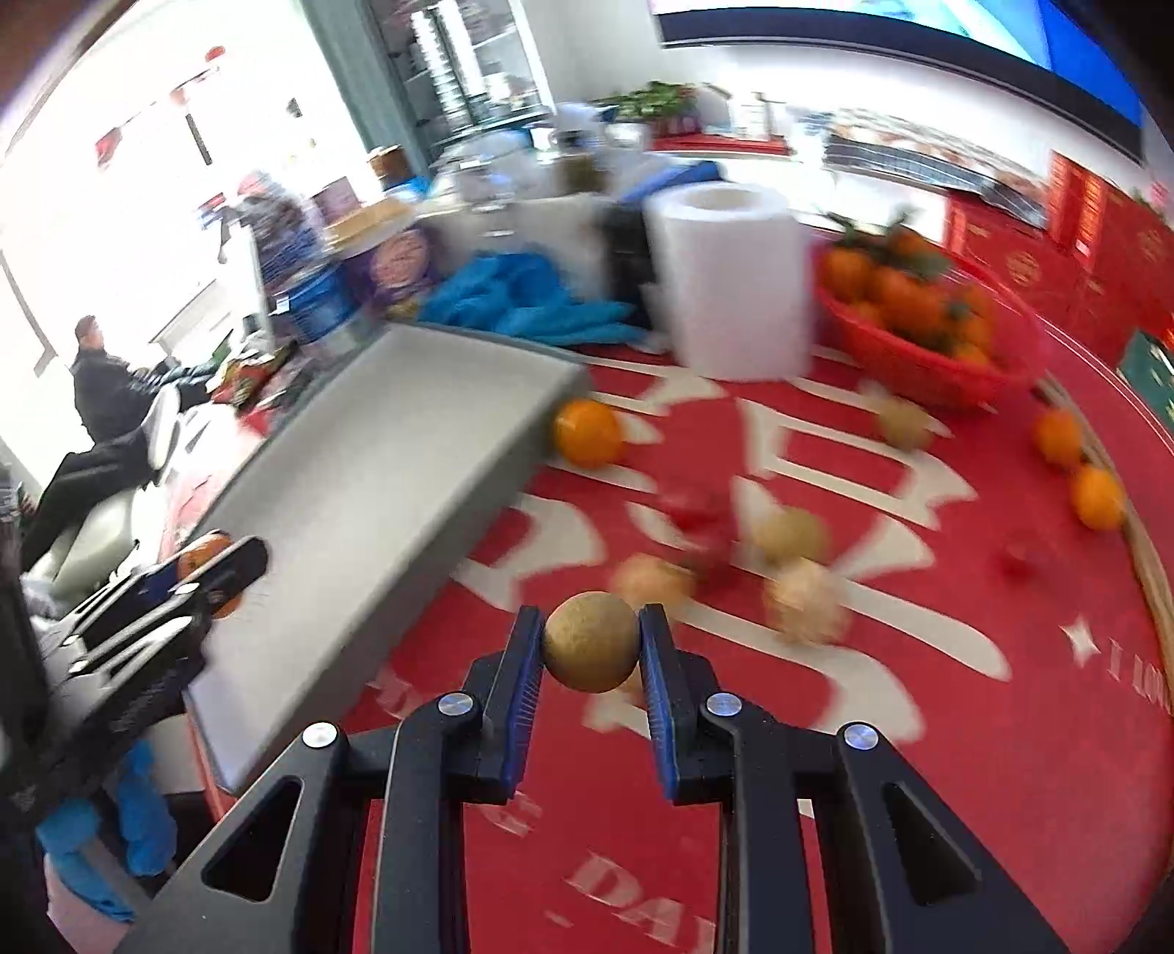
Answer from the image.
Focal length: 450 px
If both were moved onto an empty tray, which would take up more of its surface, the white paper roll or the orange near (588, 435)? The white paper roll.
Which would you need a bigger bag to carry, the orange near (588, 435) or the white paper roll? The white paper roll.
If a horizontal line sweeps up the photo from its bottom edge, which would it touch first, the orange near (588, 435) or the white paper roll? The orange.
